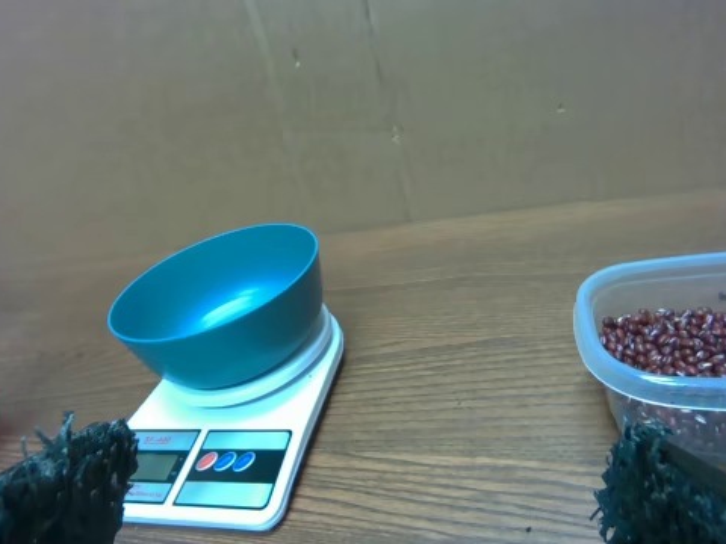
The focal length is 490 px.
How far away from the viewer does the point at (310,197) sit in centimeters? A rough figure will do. Roughly 66 cm.
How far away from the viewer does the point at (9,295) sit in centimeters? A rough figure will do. Roughly 78 cm.
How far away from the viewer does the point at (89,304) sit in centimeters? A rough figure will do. Roughly 67 cm.
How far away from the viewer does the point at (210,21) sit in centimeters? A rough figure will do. Roughly 57 cm.
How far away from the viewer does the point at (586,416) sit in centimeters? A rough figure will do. Roughly 31 cm.
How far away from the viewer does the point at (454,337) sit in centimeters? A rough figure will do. Roughly 41 cm.
